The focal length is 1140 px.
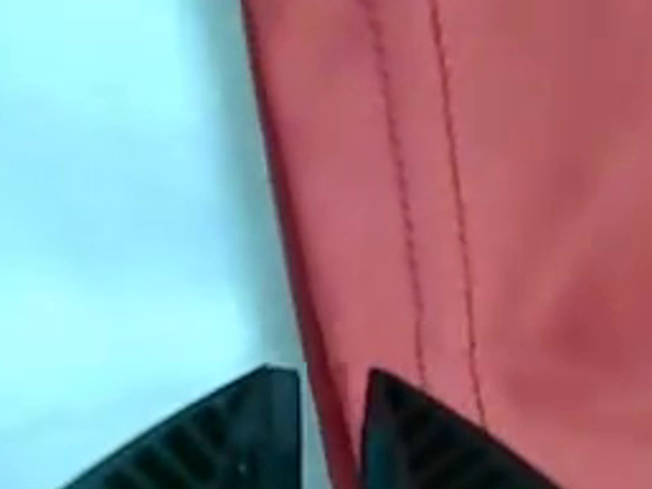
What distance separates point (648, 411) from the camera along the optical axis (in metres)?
0.151

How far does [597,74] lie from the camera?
0.131 metres

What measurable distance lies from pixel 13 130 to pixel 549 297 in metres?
0.067

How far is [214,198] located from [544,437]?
0.053 metres

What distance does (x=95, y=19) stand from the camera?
12.7 centimetres

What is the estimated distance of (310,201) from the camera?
0.428 ft

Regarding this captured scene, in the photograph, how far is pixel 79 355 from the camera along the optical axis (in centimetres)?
14.7

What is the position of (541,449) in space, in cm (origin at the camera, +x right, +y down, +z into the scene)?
(2.8, 2.7, 14.9)

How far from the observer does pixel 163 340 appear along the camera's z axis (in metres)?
0.146

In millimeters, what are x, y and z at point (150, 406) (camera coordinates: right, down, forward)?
(-23, 21, 151)

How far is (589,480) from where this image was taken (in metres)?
0.153

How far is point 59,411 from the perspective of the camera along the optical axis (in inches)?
5.94

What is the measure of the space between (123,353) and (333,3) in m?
0.053

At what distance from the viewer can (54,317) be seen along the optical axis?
0.473 feet

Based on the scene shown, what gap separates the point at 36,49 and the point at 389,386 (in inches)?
2.13

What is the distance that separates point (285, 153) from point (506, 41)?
0.028 m

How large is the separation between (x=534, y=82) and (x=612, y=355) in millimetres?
39

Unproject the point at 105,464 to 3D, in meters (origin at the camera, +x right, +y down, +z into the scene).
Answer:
(-0.021, 0.021, 0.111)
